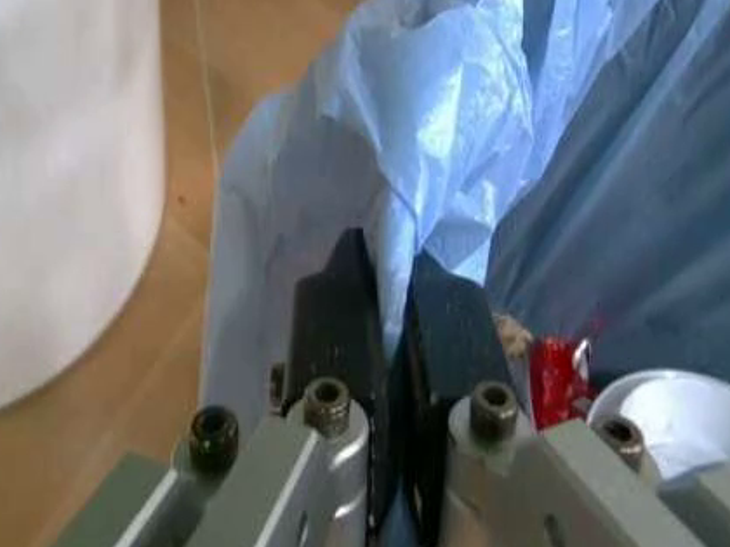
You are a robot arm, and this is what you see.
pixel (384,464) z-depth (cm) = 9.8
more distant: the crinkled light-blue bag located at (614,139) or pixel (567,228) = pixel (567,228)
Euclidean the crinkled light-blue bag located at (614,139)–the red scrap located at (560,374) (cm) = 8.9
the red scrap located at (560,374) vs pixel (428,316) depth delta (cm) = 15.7
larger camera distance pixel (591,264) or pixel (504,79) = pixel (591,264)
